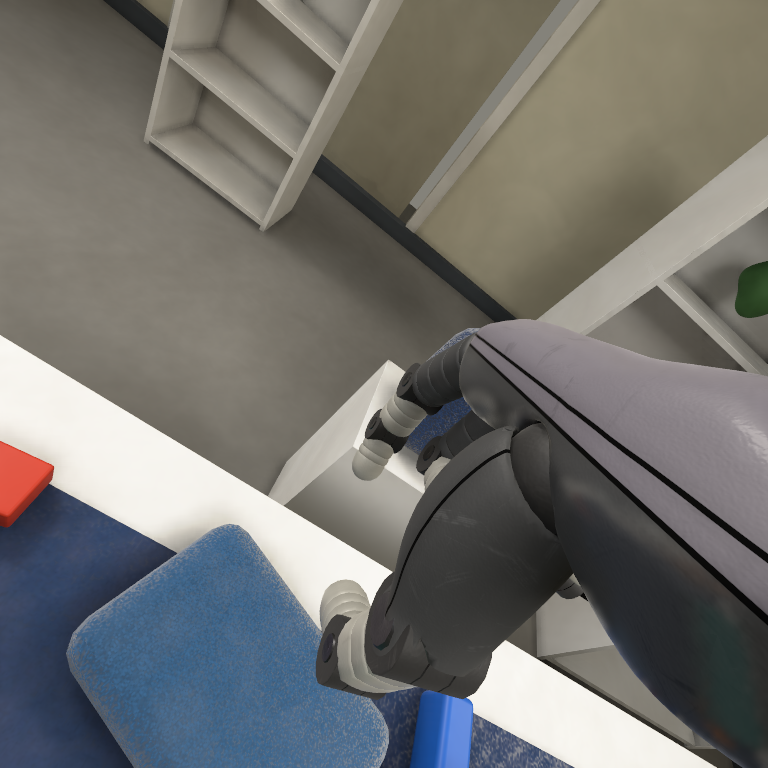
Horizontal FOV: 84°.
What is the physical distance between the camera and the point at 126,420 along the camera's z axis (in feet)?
1.48

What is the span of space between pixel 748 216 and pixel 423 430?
127.4cm

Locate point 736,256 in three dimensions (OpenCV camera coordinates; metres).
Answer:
(1.361, -0.492, 1.648)

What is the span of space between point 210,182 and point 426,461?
2.08m

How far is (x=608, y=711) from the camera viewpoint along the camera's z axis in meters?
0.61

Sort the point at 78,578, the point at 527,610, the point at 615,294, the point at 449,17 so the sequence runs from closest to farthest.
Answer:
1. the point at 527,610
2. the point at 78,578
3. the point at 615,294
4. the point at 449,17

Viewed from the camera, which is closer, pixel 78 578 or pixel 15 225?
pixel 78 578

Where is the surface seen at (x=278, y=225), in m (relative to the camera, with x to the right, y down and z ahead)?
(-0.507, -0.761, 2.050)

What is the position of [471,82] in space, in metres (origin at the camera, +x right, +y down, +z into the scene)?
(0.463, -1.595, 2.258)

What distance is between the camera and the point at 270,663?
35.9 cm

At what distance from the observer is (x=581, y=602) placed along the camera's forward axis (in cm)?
150.5

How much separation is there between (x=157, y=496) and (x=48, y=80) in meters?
2.13

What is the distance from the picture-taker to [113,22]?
2.19m

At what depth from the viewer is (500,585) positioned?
7.4 centimetres

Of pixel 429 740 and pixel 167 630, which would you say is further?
pixel 429 740

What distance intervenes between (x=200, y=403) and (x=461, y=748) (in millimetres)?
1141

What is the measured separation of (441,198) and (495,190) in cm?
30.4

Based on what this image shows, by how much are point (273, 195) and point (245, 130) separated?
296 millimetres

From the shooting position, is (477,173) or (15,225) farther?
(477,173)

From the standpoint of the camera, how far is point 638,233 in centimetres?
235.0

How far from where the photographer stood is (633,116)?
2.04m

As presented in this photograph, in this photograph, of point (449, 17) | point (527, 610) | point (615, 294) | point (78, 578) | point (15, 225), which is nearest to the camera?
point (527, 610)

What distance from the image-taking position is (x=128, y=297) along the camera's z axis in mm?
1368
